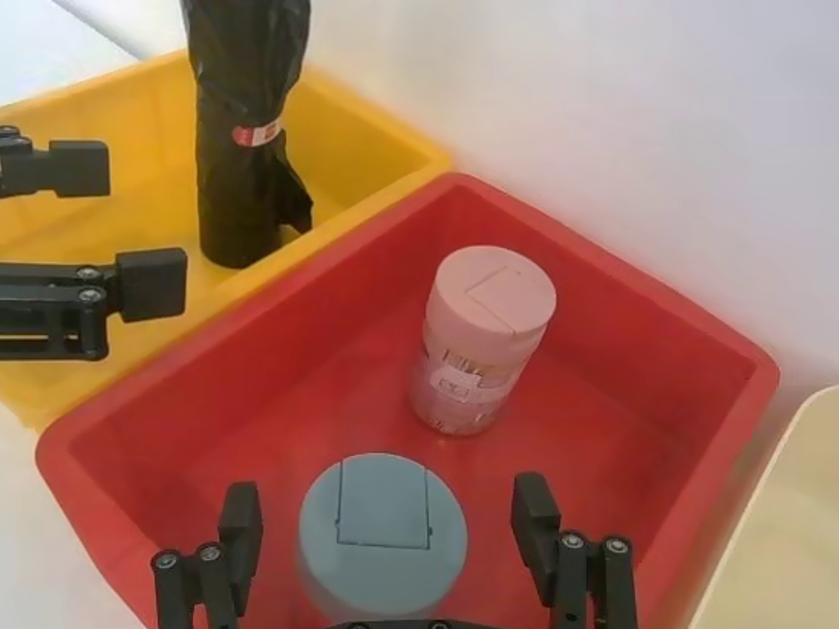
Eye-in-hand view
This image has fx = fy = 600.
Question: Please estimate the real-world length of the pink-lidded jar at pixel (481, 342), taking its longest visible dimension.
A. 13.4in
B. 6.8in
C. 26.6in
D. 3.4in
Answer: D.

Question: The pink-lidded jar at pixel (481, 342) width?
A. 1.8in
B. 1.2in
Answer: A.

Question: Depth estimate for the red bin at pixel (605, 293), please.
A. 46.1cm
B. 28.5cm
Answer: B.

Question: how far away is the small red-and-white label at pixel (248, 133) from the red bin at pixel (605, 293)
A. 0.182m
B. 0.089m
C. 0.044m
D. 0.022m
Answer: A.

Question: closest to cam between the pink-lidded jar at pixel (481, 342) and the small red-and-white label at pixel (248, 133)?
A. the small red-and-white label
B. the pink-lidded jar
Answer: B.

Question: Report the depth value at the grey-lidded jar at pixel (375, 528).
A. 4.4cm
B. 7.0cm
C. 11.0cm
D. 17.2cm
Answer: D.

